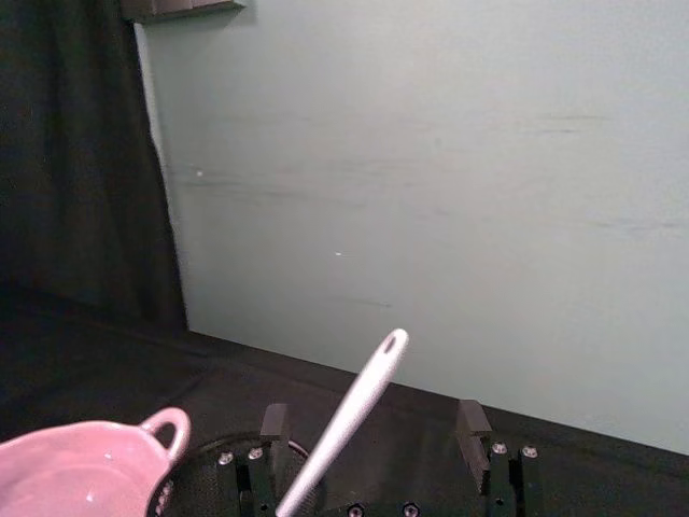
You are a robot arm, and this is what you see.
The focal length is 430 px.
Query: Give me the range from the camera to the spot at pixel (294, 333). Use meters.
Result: 0.918 meters
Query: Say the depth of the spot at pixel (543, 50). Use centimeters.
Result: 58.0 centimeters
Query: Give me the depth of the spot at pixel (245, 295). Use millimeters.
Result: 944 millimeters
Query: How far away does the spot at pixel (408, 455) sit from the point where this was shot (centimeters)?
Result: 37.7 centimeters
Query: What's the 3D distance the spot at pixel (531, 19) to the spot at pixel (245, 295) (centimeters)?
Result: 72.7 centimeters
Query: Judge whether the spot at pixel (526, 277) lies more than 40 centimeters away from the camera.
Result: Yes
